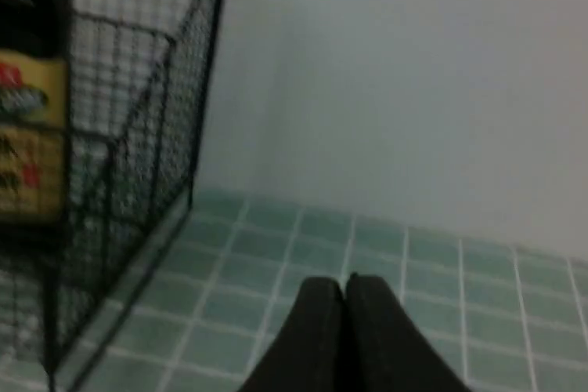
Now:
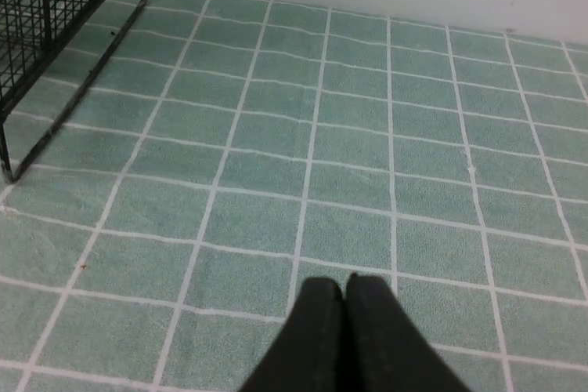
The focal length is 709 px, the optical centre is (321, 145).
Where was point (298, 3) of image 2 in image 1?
[324, 210]
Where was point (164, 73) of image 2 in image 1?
[198, 291]
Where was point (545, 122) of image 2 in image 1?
[545, 356]
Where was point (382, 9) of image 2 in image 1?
[401, 220]
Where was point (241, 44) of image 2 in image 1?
[271, 256]
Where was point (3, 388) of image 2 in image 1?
out of view
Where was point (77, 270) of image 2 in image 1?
out of view
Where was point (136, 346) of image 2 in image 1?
out of view
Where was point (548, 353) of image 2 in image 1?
out of view
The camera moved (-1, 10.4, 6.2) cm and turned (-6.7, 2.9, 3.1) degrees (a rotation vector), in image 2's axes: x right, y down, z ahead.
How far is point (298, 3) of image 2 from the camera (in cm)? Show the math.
Match in image 1: (324, 210)
Lens distortion: small
Corrected for the turn = (324, 210) rotated by (6.7, -2.9, -3.1) degrees = (289, 128)
Parallax in y = 128 - 3 = 125 px
Pixels from centre = 128 - 145 = -17 px
Depth = (focal length * move down - pixels from centre * move ahead) / parallax = (709 * 10.4 - (-17) * 6.2) / 125 = (7373.6 - (-105.4)) / 125 = 7479 / 125 = 59.8 cm
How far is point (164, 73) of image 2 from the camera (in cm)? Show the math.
Match in image 1: (198, 291)
Lens distortion: small
Corrected for the turn = (198, 291) rotated by (6.7, -2.9, -3.1) degrees = (169, 215)
Parallax in y = 215 - 73 = 142 px
Pixels from centre = 215 - 145 = 70 px
Depth = (focal length * move down - pixels from centre * move ahead) / parallax = (709 * 10.4 - 70 * 6.2) / 142 = (7373.6 - 434) / 142 = 6939.6 / 142 = 48.9 cm
